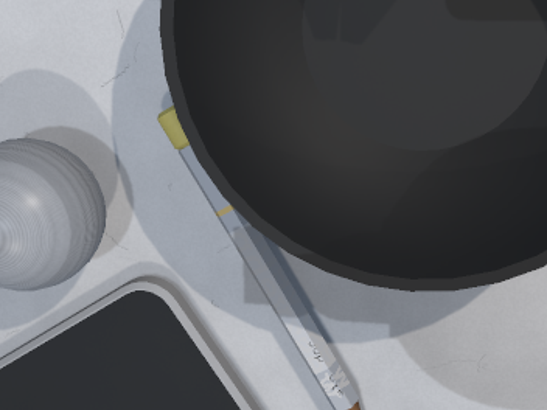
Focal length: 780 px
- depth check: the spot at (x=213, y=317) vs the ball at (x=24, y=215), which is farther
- The spot at (x=213, y=317)
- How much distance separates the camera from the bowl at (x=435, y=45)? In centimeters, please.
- Roughly 19.3 cm
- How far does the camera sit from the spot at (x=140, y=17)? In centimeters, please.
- Roughly 20.9 cm
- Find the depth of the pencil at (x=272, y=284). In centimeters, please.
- Roughly 21.3 cm
